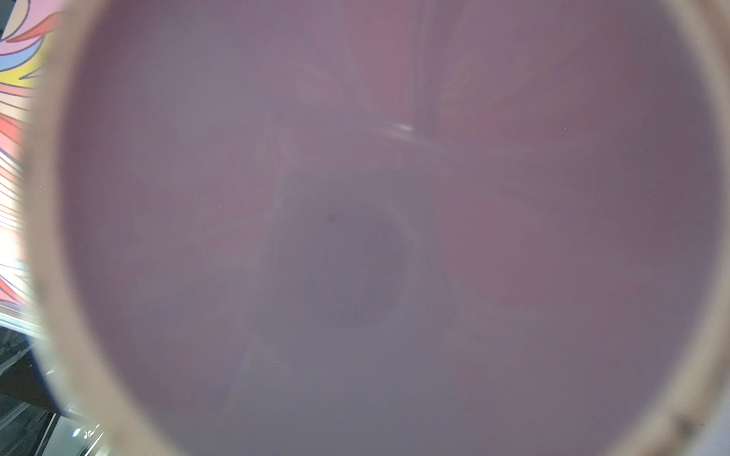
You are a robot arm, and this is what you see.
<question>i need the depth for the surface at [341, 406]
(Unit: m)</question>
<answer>I'd estimate 0.070 m.</answer>
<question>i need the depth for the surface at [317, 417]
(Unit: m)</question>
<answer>I'd estimate 0.124 m.</answer>
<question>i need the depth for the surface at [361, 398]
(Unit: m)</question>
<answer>I'd estimate 0.073 m.</answer>
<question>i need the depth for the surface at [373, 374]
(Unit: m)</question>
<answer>I'd estimate 0.126 m.</answer>
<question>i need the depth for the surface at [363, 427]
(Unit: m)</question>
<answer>I'd estimate 0.068 m.</answer>
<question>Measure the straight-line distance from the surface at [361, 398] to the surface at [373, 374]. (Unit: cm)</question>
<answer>They're about 5.8 cm apart.</answer>
